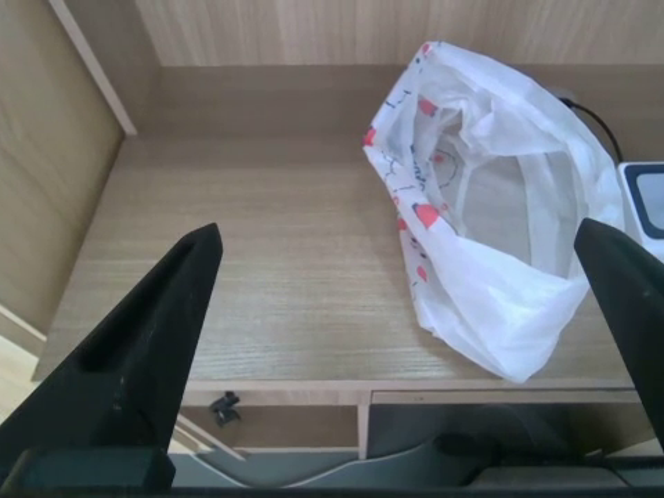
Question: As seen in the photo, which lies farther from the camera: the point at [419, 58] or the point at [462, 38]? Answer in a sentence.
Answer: Of the point at [419, 58] and the point at [462, 38], the camera is farther from the point at [462, 38].

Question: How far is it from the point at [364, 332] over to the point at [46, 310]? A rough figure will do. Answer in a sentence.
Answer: The segment joining the point at [364, 332] and the point at [46, 310] has a length of 33 centimetres.

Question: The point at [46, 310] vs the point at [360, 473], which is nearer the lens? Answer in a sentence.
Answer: Of the point at [360, 473] and the point at [46, 310], the one nearer the lens is the point at [46, 310].

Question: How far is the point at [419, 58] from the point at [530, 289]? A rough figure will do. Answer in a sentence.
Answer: As the crow flies, the point at [419, 58] to the point at [530, 289] is 28 centimetres.

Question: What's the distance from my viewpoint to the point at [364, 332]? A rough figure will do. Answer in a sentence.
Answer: Looking through the camera, the point at [364, 332] is about 44 centimetres away.

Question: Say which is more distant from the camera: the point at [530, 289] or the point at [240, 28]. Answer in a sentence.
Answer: Looking at the point at [530, 289] and the point at [240, 28], the one further back is the point at [240, 28].

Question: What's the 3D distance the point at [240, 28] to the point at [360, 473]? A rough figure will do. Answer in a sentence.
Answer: The point at [240, 28] and the point at [360, 473] are 91 centimetres apart.

